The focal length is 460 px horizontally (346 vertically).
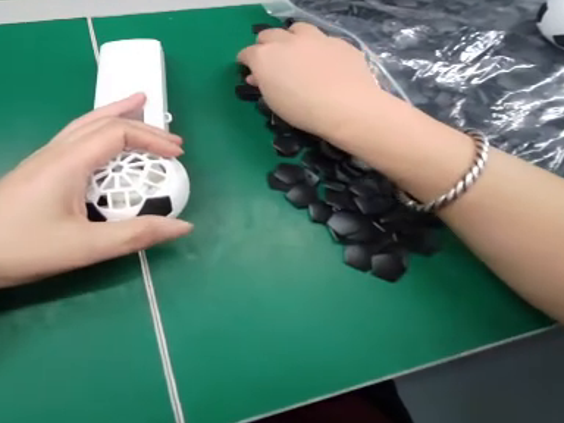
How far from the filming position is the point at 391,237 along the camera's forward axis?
0.315 meters

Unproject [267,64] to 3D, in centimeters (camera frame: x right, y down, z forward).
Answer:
(-0.6, -11.2, 25.6)

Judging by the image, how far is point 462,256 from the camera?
0.328 metres

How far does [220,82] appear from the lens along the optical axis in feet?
1.050

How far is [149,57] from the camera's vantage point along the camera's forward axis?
0.284 metres

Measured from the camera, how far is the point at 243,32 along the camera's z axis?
33.6 cm

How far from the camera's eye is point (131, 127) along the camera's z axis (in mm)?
221

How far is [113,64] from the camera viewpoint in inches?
11.01

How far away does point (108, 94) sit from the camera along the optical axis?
0.270m

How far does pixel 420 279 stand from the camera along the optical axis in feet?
1.036
